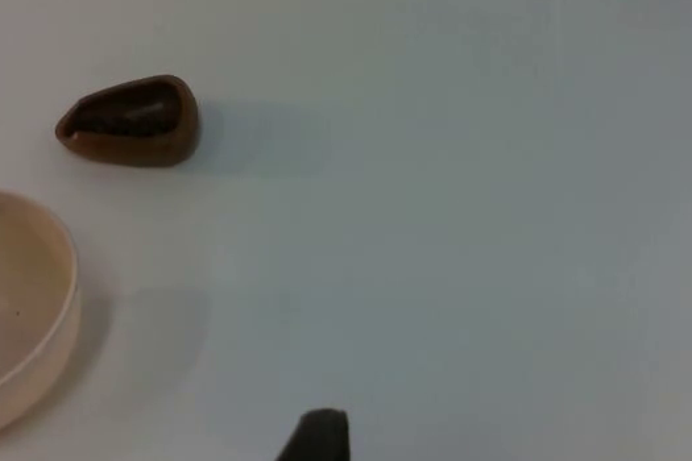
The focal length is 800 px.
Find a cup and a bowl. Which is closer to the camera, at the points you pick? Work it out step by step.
Cup: pixel (131, 123), depth ≈ 55.1 cm
Bowl: pixel (9, 308), depth ≈ 47.0 cm
Depths: 47.0 < 55.1
Closer to the camera: bowl
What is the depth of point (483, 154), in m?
0.548
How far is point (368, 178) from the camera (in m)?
0.536
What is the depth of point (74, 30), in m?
0.655
